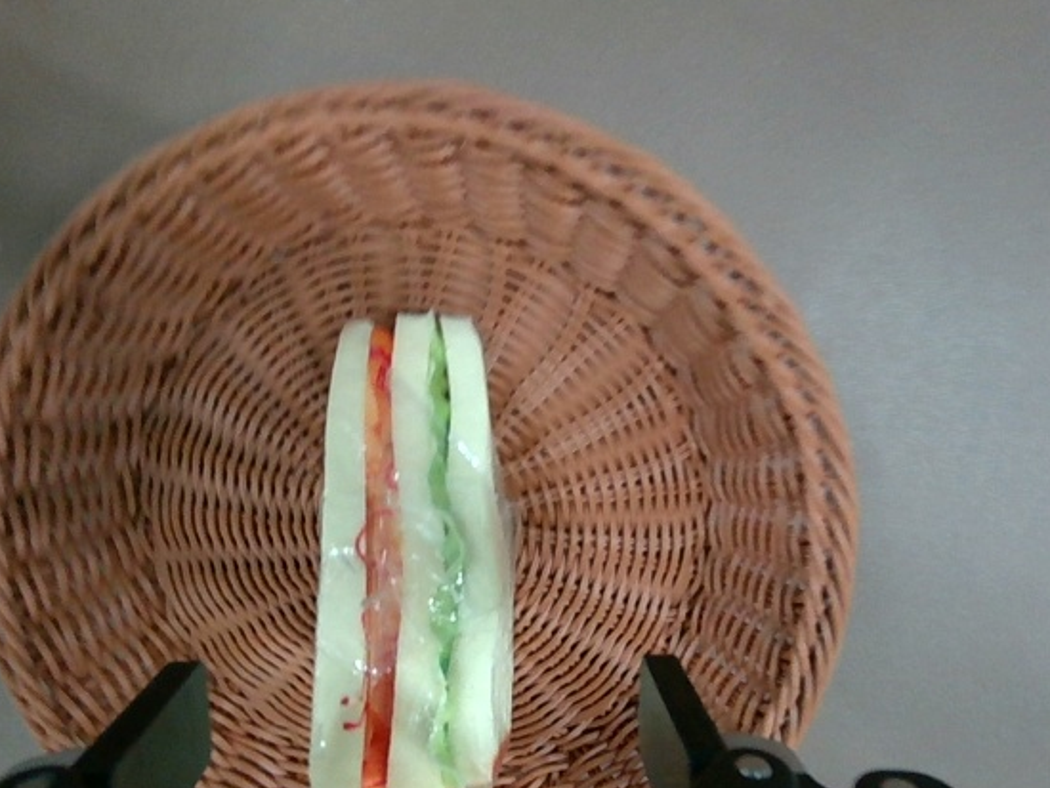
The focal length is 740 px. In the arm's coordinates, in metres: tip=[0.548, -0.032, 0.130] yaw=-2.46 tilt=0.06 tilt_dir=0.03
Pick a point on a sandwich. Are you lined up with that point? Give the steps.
Sandwich: at (415, 577)
Spot straight below the gripper: (485, 596)
Gap right in the picture ≈ -0.018 m
Gap up in the picture ≈ 0.006 m
Picture right, in the arm's axes = (cos(yaw), sin(yaw)) = (cos(-2.46), sin(-2.46)) = (-0.777, -0.630)
Picture up, in the arm's axes = (-sin(yaw), cos(yaw)) = (0.630, -0.777)
Move = gap right * picture right + gap up * picture up = -0.018 * (-0.777, -0.630) + 0.006 * (0.630, -0.777) = (0.018, 0.007) m
Target = tip + move = (0.548, -0.032) + (0.018, 0.007) = (0.566, -0.025) m
Distance to move = sqrt(0.018^2 + 0.007^2) = 0.019 m
Lined up (within 0.02 m)? 0.019 < 0.02, so yes
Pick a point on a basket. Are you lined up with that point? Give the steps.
Basket: at (138, 434)
Spot straight below the gripper: (485, 596)
Gap right in the picture ≈ -0.139 m
Gap up in the picture ≈ 0.034 m
Picture right, in the arm's axes = (cos(yaw), sin(yaw)) = (cos(-2.46), sin(-2.46)) = (-0.777, -0.630)
Picture up, in the arm's axes = (-sin(yaw), cos(yaw)) = (0.630, -0.777)
Move = gap right * picture right + gap up * picture up = -0.139 * (-0.777, -0.630) + 0.034 * (0.630, -0.777) = (0.129, 0.061) m
Target = tip + move = (0.548, -0.032) + (0.129, 0.061) = (0.677, 0.029) m
Distance to move = sqrt(0.129^2 + 0.061^2) = 0.143 m
Lined up (within 0.02 m)? 0.143 >= 0.02, so no
